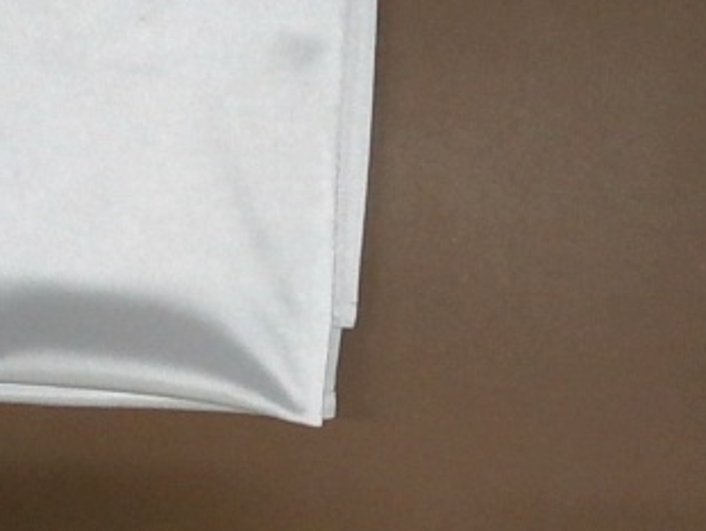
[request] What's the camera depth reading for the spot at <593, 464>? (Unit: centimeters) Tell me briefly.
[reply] The estimated depth of the spot at <593, 464> from the camera is 37.8 cm.
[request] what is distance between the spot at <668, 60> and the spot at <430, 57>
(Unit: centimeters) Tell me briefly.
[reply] The distance from the spot at <668, 60> to the spot at <430, 57> is 9.9 cm.
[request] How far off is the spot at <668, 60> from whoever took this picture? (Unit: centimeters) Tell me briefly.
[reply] Relative to the camera, the spot at <668, 60> sits at a depth of 37.8 cm.
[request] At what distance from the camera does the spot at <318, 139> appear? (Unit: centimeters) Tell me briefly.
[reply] In this image, the depth of the spot at <318, 139> is roughly 35.2 cm.
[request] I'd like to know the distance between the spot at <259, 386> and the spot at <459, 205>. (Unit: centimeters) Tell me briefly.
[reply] The spot at <259, 386> and the spot at <459, 205> sit about 11.1 cm from each other.
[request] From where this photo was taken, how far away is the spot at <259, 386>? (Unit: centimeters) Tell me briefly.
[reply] Relative to the camera, the spot at <259, 386> sits at a depth of 34.3 cm.
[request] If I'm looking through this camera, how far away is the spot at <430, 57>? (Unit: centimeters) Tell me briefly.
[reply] The z-distance from the camera to the spot at <430, 57> is 36.6 cm.
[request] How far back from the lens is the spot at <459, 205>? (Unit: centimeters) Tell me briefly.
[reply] The estimated depth of the spot at <459, 205> from the camera is 36.9 cm.
